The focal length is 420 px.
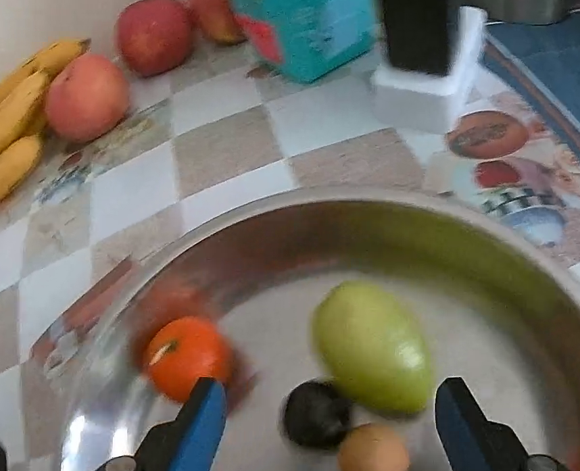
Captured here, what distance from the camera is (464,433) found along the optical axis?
8.2 cm

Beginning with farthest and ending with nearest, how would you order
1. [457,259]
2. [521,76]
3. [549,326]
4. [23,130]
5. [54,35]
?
[54,35] → [23,130] → [521,76] → [457,259] → [549,326]

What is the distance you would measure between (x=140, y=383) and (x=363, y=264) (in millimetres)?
117

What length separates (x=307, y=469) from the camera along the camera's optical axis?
0.146 metres

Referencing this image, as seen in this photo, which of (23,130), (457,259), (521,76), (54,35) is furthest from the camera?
(54,35)

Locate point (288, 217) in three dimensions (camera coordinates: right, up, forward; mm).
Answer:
(0, 8, 179)

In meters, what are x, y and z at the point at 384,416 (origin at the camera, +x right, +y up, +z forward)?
(0.037, -0.071, 0.150)

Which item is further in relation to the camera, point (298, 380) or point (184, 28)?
point (184, 28)

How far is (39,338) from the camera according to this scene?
21.7cm

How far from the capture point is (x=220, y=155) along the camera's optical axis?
0.255 meters

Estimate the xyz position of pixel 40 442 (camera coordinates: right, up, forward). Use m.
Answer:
(-0.145, -0.111, 0.181)

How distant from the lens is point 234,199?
231 mm

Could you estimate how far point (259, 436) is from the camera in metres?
0.159

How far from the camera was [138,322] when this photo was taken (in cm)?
17.6

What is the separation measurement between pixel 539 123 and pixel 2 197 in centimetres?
42.7

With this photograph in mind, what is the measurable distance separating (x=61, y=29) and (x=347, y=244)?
38.6 cm

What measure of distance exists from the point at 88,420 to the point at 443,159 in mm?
222

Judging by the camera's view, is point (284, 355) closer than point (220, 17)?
Yes

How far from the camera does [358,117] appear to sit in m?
0.246

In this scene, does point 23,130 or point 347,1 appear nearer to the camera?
point 347,1

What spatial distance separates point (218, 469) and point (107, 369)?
0.219 ft

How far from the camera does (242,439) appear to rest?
0.160 m

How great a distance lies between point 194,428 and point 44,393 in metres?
0.168
